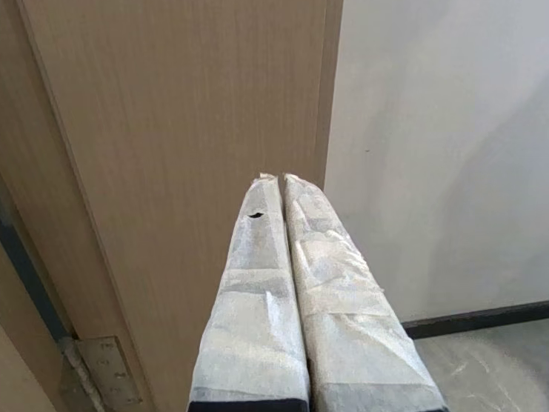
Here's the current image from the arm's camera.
From the camera's viewpoint, the farther of the point at (538, 350) and the point at (532, 114) is the point at (538, 350).
From the camera's viewpoint, the farther of the point at (521, 94) and the point at (83, 141) is the point at (521, 94).
From the camera's viewpoint, the farther of the point at (441, 35) and the point at (467, 201) is the point at (467, 201).
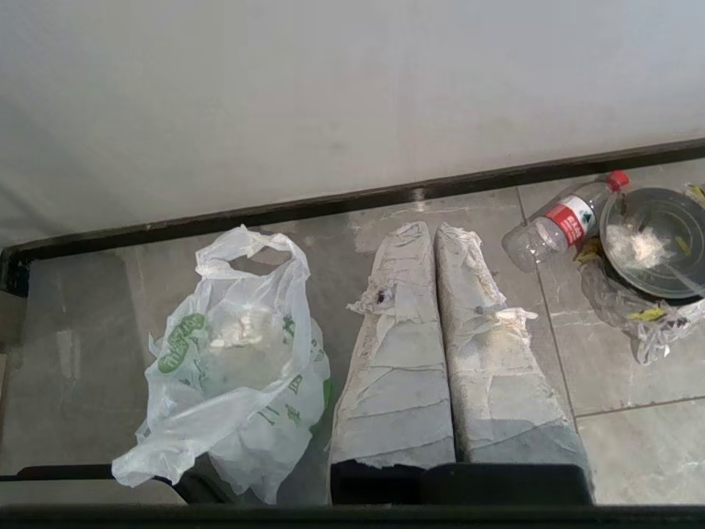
From the camera's viewpoint, the farther of the point at (77, 70) and the point at (693, 216) is the point at (693, 216).
From the camera's viewpoint, the farther of the point at (53, 362) and the point at (254, 477) is the point at (53, 362).
From the camera's viewpoint, the farther of the point at (44, 29) and the point at (241, 154) is the point at (241, 154).
